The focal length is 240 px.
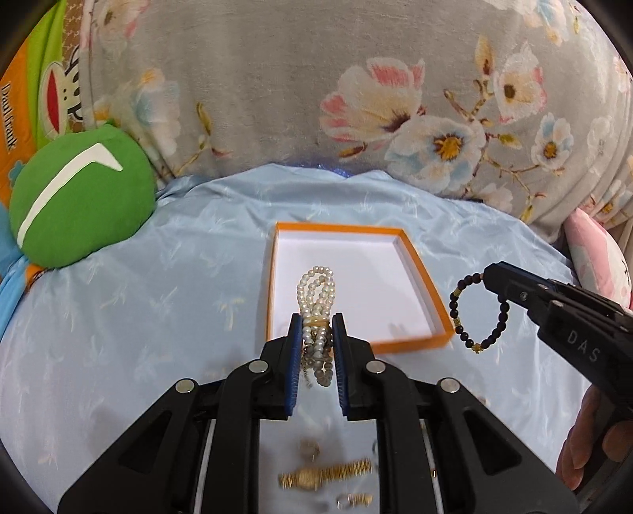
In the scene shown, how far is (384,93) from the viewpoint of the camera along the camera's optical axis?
1.104ft

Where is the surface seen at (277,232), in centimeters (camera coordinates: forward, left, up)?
(35.4, 5.7, 3.6)

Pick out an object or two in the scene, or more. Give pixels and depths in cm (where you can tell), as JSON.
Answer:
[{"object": "green cushion", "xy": [79, 202]}, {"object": "pink pillow", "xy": [597, 257]}, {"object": "orange box", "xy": [417, 264], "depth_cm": 33.4}, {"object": "gold watch", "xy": [325, 477]}, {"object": "floral blanket", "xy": [356, 99], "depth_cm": 35.0}, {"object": "white pearl bracelet", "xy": [317, 293]}]

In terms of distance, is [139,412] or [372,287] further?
[372,287]

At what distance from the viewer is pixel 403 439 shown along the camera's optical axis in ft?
0.153

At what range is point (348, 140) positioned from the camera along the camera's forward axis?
41.6 centimetres

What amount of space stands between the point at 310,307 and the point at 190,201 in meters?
0.393

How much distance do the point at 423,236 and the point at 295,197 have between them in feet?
0.783

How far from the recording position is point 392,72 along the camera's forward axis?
303mm

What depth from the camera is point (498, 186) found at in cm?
45.9

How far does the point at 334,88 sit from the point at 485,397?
0.495 metres

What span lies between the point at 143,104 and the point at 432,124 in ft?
1.824

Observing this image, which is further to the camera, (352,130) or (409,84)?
(352,130)

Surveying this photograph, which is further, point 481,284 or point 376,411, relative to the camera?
point 481,284

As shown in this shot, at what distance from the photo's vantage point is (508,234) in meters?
0.425

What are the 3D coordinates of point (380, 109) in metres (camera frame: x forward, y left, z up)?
(0.361, -0.113, 0.259)

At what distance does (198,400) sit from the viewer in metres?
0.064

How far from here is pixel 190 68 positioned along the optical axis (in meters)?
0.283
